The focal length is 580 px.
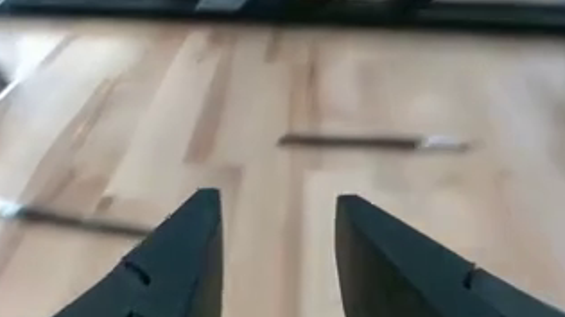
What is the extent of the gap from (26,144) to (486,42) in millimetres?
468

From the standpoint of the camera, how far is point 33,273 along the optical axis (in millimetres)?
315

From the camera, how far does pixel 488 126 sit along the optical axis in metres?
0.476

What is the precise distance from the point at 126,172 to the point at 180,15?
11.93 inches

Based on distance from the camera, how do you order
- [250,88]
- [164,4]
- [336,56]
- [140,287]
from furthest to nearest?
1. [164,4]
2. [336,56]
3. [250,88]
4. [140,287]

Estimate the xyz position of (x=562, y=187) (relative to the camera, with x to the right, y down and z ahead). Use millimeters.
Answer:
(187, 18, 409)

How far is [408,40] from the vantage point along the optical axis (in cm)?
62.2

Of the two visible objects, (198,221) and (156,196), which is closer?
(198,221)

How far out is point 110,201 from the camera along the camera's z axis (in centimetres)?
37.2

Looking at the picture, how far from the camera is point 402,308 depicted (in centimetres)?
7.8

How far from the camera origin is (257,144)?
0.438 metres

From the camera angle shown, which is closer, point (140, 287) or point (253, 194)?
point (140, 287)

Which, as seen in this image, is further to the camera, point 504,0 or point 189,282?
point 504,0

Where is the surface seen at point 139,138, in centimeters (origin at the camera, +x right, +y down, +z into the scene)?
(-11.0, -1.5, 43.8)

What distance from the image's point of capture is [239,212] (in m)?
0.370

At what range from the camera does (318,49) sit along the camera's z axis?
596 millimetres

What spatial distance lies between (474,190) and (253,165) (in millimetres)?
150

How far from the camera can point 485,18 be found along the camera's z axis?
63.8cm

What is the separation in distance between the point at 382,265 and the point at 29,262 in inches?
11.38

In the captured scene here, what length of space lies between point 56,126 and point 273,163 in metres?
0.178

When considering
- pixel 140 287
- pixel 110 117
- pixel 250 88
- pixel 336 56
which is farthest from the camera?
pixel 336 56

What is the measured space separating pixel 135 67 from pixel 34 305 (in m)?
0.297

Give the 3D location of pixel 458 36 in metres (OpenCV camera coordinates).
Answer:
(0.188, -0.133, 0.637)
